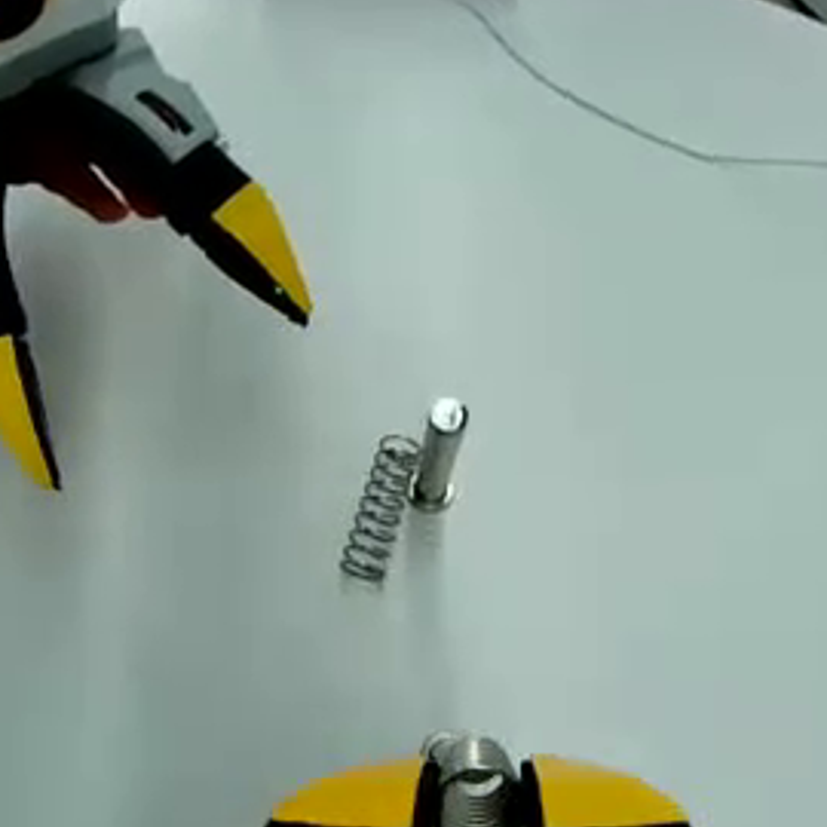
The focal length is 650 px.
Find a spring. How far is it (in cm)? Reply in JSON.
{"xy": [384, 497], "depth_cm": 22.8}
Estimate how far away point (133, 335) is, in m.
0.24
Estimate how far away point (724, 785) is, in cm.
20.3
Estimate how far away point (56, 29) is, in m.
0.13
